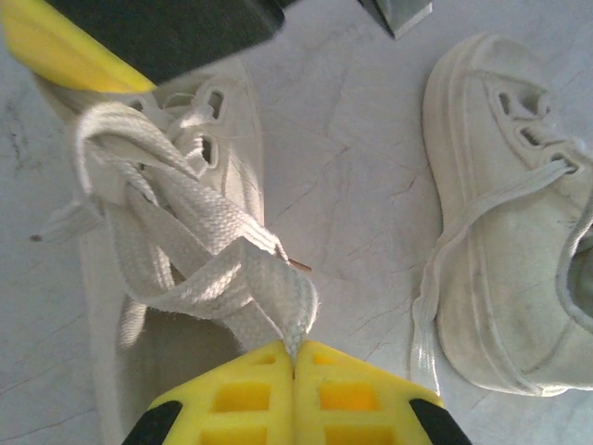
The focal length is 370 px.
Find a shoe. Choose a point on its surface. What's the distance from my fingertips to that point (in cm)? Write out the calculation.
Where the fingertips would meet: pixel (294, 361), depth ≈ 9.3 cm
Shoe: pixel (507, 280), depth ≈ 19.6 cm
Ahead = object depth − fingertip depth = 19.6 − 9.3 = 10.3 cm
Right of the fingertips ≈ 11.6 cm
Down from the fingertips ≈ -0.4 cm
Distance = √(ahead² + right² + down²) = √(10.3² + 11.6² + (-0.4)²) = 15.5 cm
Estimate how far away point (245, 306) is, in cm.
10.9
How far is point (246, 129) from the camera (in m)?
0.183
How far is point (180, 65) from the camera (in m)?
0.085
